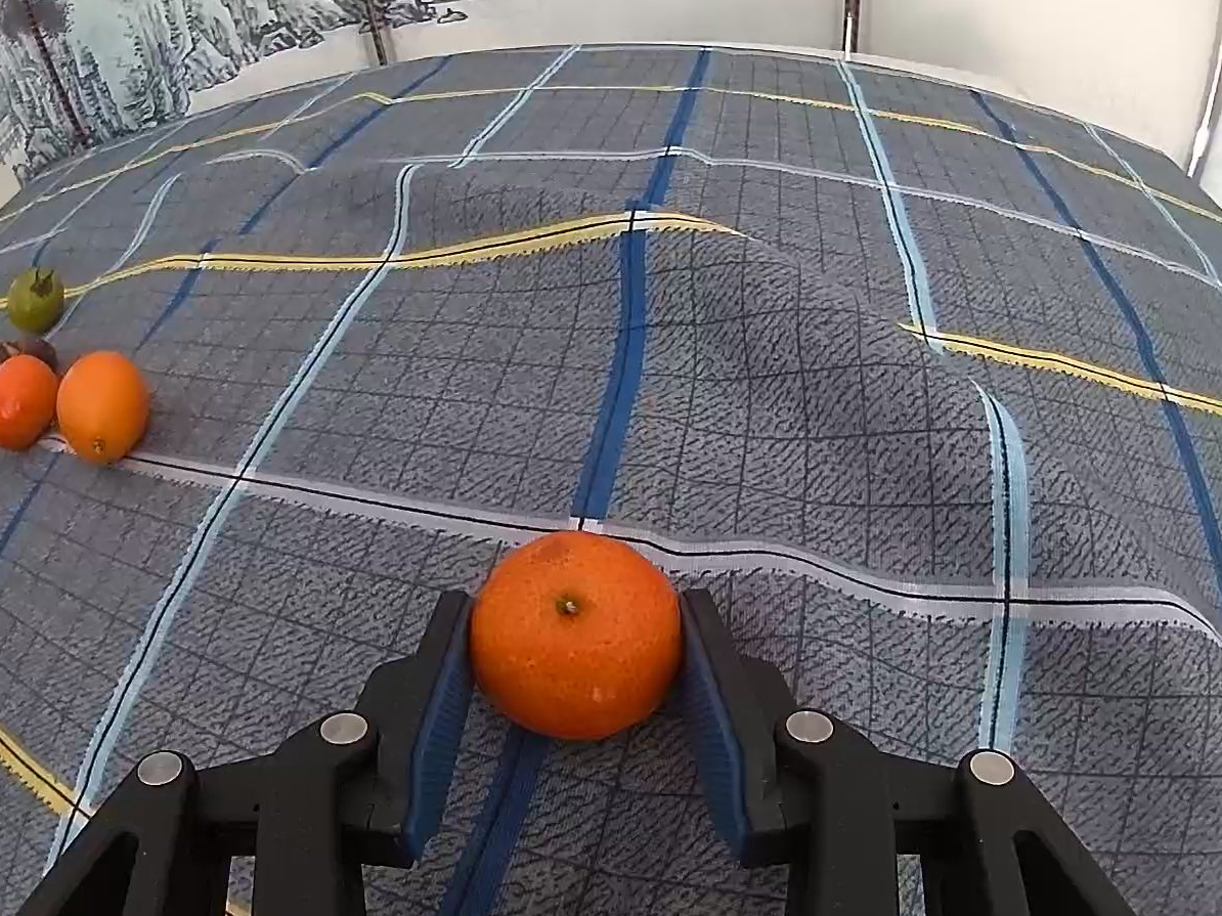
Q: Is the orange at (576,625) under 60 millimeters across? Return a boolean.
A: true
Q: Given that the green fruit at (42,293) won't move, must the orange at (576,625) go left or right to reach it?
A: left
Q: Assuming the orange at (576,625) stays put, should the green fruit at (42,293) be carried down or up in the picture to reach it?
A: down
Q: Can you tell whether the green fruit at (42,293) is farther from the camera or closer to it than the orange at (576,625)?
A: farther
